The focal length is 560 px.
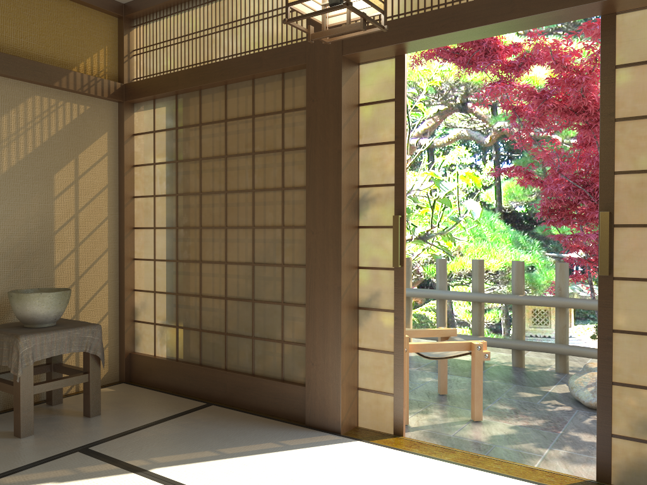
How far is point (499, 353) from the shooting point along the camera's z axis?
21.3 feet

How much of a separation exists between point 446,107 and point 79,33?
620 centimetres

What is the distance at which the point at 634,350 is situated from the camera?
262cm

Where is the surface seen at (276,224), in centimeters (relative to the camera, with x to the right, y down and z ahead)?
(-31, -12, 368)

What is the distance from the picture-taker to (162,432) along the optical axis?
3.31m

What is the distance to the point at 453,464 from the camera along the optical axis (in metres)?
2.87

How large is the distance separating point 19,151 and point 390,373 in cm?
289

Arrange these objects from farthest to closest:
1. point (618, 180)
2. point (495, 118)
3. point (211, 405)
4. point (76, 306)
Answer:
point (495, 118)
point (76, 306)
point (211, 405)
point (618, 180)

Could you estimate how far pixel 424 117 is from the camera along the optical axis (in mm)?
9116

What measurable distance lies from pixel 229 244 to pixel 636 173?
2.51 m

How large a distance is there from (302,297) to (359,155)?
37.7 inches

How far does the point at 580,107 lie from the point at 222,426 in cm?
403

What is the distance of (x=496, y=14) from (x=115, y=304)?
11.3ft

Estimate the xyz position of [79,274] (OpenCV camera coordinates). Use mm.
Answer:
(-1831, 240, 4211)

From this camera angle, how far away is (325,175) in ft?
11.0

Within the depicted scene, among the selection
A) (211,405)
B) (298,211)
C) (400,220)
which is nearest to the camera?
(400,220)

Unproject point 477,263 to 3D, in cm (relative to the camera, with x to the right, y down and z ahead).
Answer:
(156, 21, 566)

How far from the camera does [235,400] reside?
3.84 meters

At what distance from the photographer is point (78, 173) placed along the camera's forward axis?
4189mm

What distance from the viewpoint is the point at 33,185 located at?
3911mm

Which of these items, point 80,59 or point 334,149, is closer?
point 334,149

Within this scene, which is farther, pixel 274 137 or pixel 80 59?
pixel 80 59

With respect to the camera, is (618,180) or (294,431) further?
(294,431)
